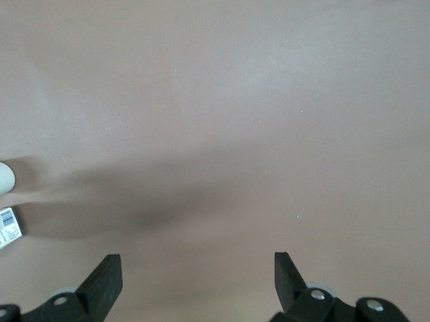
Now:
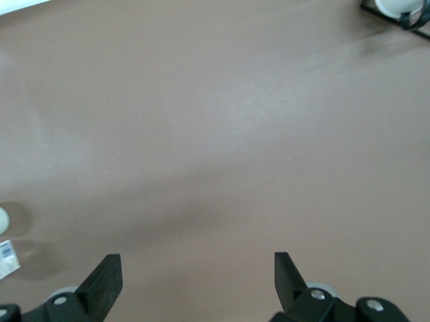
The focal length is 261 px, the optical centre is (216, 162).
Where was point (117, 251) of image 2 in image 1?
[121, 209]
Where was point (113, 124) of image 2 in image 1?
[113, 76]
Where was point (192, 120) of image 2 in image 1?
[197, 71]
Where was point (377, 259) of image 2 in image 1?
[392, 223]
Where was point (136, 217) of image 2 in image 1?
[139, 175]
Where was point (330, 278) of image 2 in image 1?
[341, 241]
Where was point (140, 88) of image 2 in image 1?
[140, 35]
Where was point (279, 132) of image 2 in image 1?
[292, 83]
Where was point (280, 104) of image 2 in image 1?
[294, 51]
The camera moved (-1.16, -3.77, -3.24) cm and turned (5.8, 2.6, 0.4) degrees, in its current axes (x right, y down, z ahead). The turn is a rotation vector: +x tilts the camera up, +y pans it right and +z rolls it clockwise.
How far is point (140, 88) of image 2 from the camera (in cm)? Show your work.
Match in image 1: (140, 35)
Lens distortion: small
Corrected for the turn = (140, 35) rotated by (-5.8, -2.6, -0.4) degrees = (130, 65)
Parallax in y = 65 − 88 = -23 px
Pixels from centre = 65 − 162 = -97 px
Depth = (focal length × move down − pixels from centre × move ahead) ÷ parallax = (261 × (-3.77) − (-97) × (-3.24)) ÷ (-23) = (-983.97 − 314.28) ÷ (-23) = -1298.25 ÷ (-23) = 56.4 cm
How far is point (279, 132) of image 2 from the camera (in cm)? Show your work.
Match in image 1: (292, 83)
Lens distortion: small
Corrected for the turn = (292, 83) rotated by (-5.8, -2.6, -0.4) degrees = (277, 111)
Parallax in y = 111 − 132 = -21 px
Pixels from centre = 111 − 162 = -51 px
Depth = (focal length × move down − pixels from centre × move ahead) ÷ parallax = (261 × (-3.77) − (-51) × (-3.24)) ÷ (-21) = (-983.97 − 165.24) ÷ (-21) = -1149.21 ÷ (-21) = 54.7 cm
